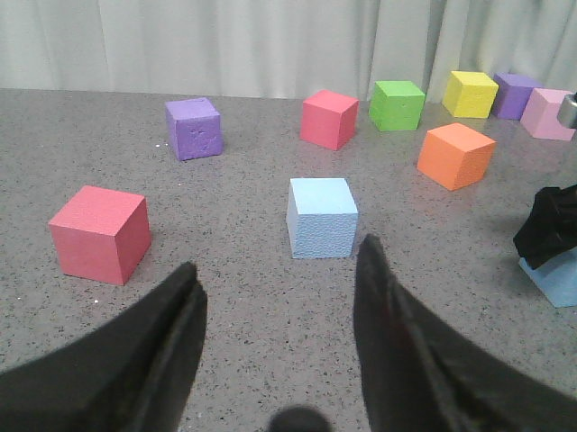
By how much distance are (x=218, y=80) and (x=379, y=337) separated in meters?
0.695

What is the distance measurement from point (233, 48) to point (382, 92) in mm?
249

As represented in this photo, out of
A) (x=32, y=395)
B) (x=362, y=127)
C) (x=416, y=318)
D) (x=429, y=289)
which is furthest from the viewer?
(x=362, y=127)

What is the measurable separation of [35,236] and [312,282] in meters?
0.279

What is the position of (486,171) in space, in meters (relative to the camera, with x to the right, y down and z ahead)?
(0.268, -0.033, 0.606)

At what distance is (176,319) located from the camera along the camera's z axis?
3.79 inches

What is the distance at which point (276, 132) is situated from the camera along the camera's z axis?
0.662m

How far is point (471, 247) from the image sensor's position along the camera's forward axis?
47.6cm

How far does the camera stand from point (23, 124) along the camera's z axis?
2.068 ft

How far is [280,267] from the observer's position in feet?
1.416

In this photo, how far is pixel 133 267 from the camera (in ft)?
1.356

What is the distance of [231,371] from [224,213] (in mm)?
195

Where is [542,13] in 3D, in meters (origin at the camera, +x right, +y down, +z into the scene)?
(0.417, -0.301, 0.735)

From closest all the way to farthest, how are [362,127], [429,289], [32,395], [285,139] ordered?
[32,395] < [429,289] < [285,139] < [362,127]

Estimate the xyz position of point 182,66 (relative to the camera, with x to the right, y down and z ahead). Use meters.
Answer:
(-0.174, -0.212, 0.725)

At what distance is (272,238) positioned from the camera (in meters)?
0.465

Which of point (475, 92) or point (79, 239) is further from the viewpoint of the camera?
point (475, 92)

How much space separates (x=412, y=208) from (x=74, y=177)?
40.5cm

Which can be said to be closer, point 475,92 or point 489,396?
point 489,396

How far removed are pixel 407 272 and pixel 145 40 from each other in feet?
1.756

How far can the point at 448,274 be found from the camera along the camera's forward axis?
1.443 ft

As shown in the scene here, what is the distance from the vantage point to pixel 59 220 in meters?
0.375

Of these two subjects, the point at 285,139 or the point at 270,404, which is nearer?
the point at 270,404
